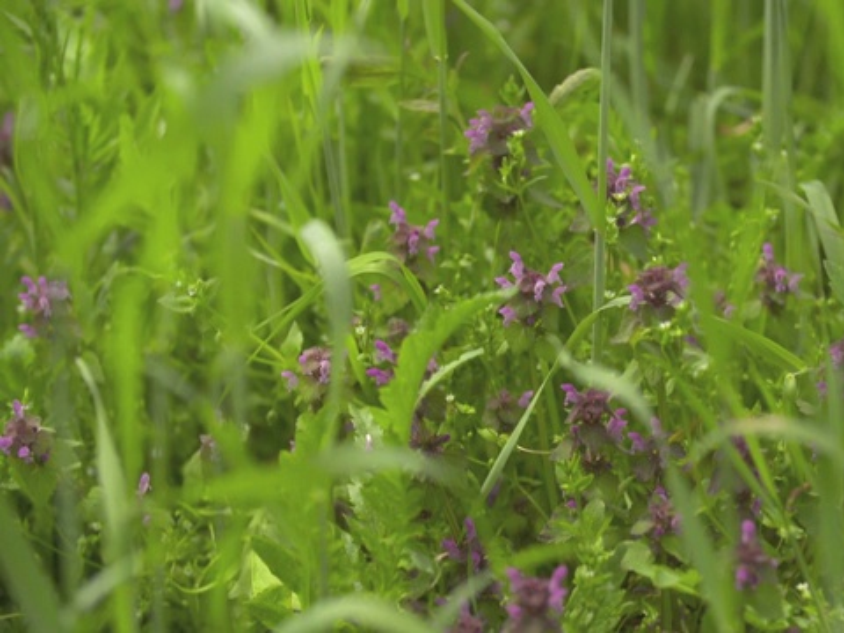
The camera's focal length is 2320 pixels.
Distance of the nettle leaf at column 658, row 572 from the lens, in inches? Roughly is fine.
Roughly 29 inches from the viewpoint.
